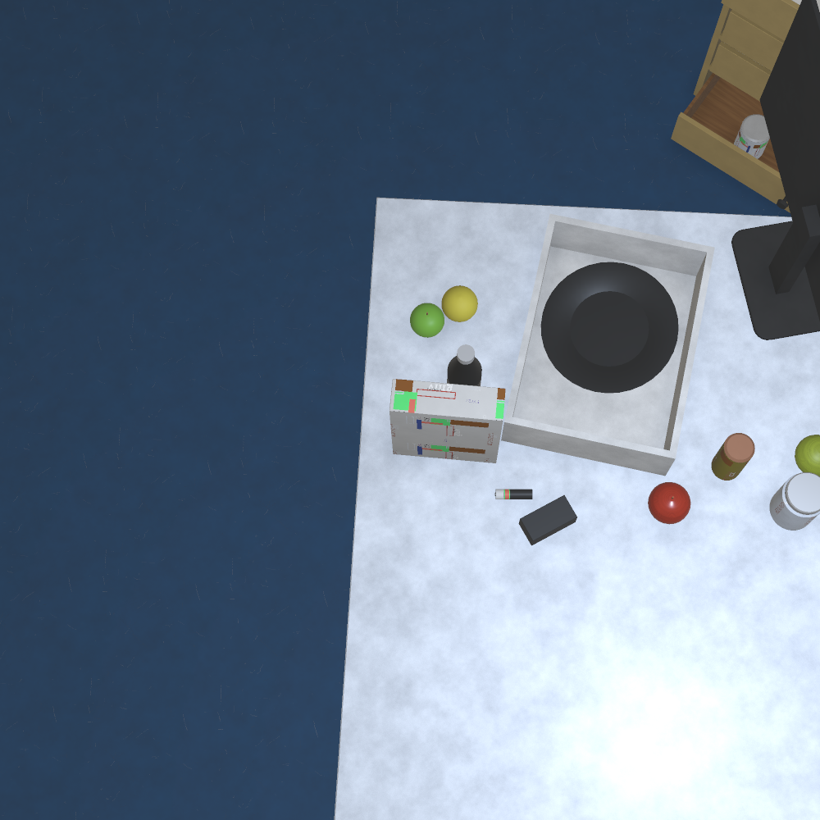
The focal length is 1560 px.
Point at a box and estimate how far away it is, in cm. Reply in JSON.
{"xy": [446, 420], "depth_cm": 256.9}
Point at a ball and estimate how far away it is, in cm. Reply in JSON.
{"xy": [459, 303], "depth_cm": 282.3}
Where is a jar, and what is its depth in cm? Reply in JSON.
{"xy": [796, 502], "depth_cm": 264.4}
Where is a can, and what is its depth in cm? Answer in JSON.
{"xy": [733, 456], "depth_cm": 266.4}
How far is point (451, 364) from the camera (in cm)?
269.5
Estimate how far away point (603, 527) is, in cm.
276.8
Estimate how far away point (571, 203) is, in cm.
380.6
